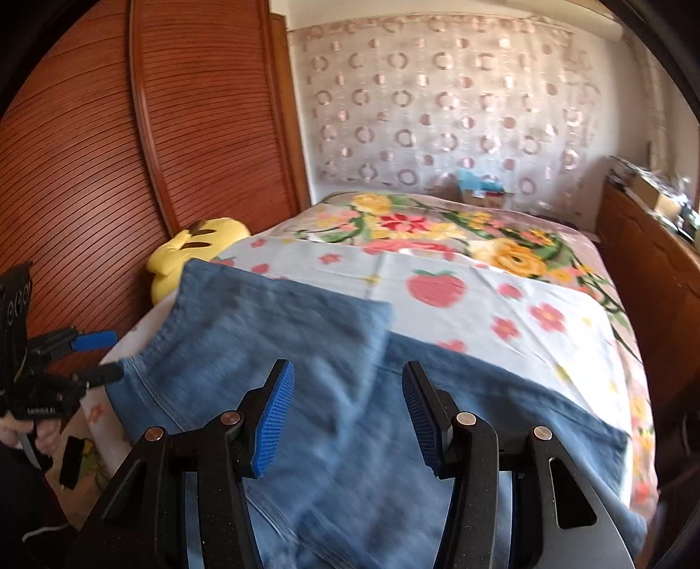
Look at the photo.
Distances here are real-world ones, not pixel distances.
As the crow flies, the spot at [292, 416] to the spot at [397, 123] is 202.9 centimetres.
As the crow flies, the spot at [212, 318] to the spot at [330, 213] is 103.8 centimetres.
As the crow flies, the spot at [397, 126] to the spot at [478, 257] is 134.1 centimetres.
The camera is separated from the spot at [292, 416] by 19.5 centimetres.
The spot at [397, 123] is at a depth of 165.0 centimetres.
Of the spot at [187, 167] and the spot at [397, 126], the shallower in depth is the spot at [187, 167].
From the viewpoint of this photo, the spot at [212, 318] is 27.3 centimetres away.
